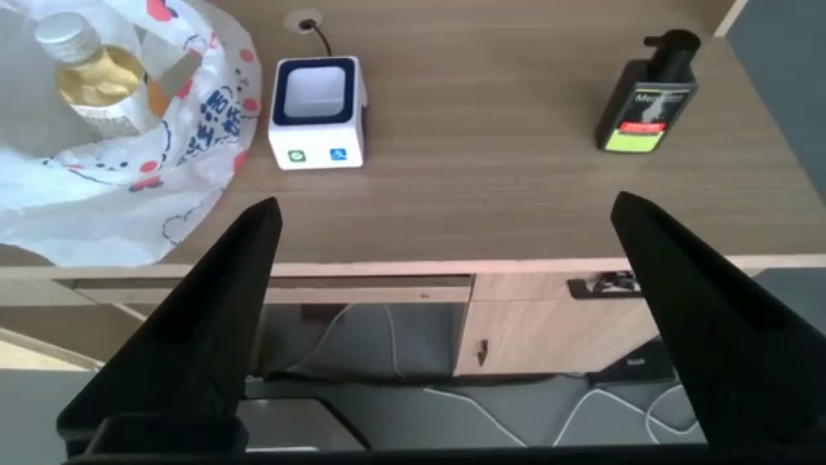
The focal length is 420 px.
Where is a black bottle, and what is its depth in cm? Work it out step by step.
Pixel: (651, 100)
Endpoints: (624, 152), (685, 29)
Apparent size = √((685 − 624)² + (152 − 29)²) = 137 px
True size ≈ 13.1 cm
Distance = focal length × true size ÷ apparent size = 420 × 13.1 ÷ 137 = 40.2 cm
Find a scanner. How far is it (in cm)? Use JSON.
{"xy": [318, 115], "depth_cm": 43.7}
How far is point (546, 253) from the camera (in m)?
0.416
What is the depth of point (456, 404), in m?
1.023
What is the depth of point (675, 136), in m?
0.488
